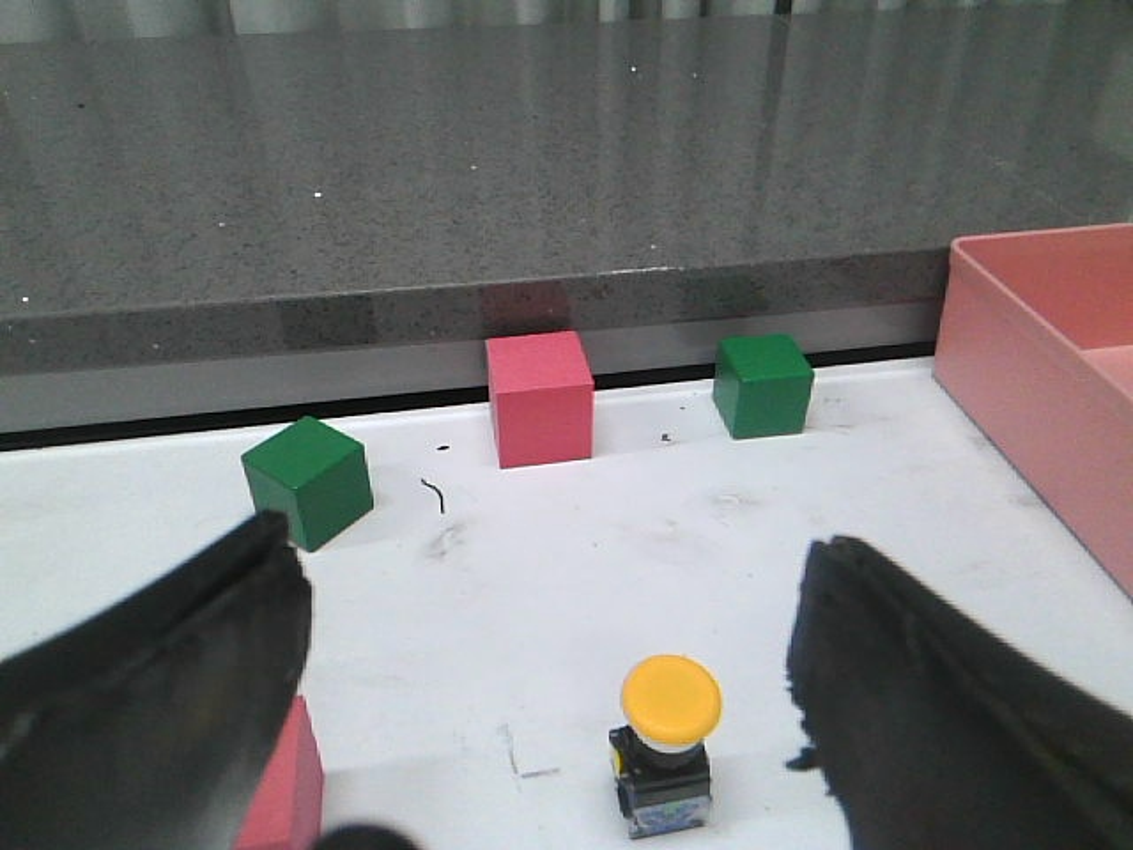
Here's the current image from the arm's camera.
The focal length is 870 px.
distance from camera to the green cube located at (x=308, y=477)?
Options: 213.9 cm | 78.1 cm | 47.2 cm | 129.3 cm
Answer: 47.2 cm
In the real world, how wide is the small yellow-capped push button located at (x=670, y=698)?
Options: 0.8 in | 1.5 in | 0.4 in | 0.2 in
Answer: 1.5 in
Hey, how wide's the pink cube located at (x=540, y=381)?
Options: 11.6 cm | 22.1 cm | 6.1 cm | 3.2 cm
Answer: 6.1 cm
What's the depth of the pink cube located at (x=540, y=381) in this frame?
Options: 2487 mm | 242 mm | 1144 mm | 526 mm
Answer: 526 mm
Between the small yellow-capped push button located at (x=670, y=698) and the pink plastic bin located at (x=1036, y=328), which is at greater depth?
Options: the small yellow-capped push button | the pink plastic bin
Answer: the pink plastic bin
